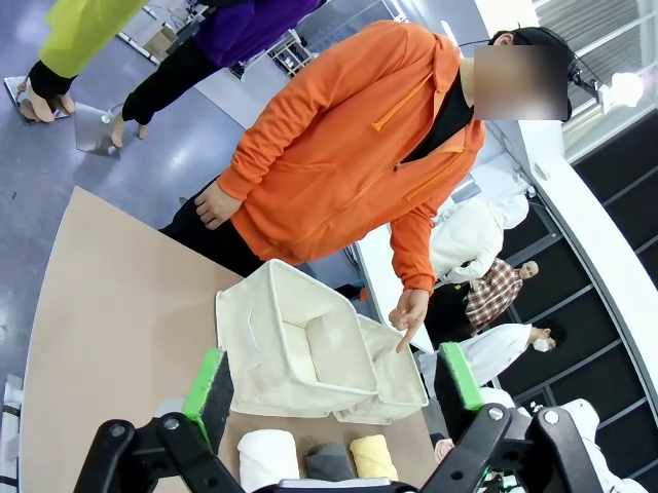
Prompt: How distant is point x=495, y=135 from point x=325, y=273 in metres? Tell me briefly.
Response: It comes to 2.71 m.

Prompt: How distant is point x=540, y=326 from point x=290, y=192 in metres? Tell me briefly.
Response: It comes to 4.21 m.

Prompt: How distant is point x=616, y=84 from point x=580, y=314 in metres? Tell me briefly.
Response: It comes to 2.59 m.

Prompt: Which one is farther, camera-wise: point x=580, y=314 or point x=638, y=345? Tell me briefly.
Response: Point x=580, y=314 is further.

Prompt: Could you estimate how far point x=495, y=135 is from the camera in metres? Tell me briefly.
Response: Roughly 3.84 m from the viewpoint.

Prompt: Which of point x=616, y=84 or point x=290, y=192 is the shorter distance from the camera? Tell me briefly.
Response: Point x=290, y=192 is in front.

